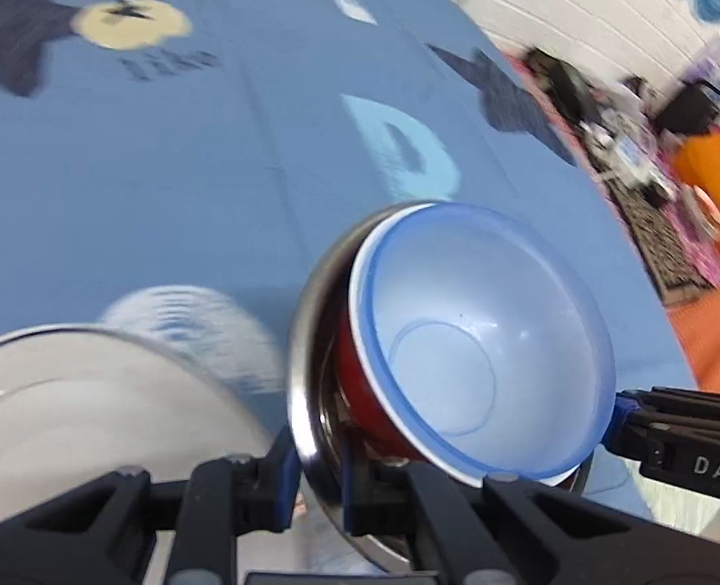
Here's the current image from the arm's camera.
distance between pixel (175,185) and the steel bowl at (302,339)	8 in
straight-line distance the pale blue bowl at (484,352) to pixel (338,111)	12 in
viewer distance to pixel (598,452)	14 in
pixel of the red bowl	(360,386)
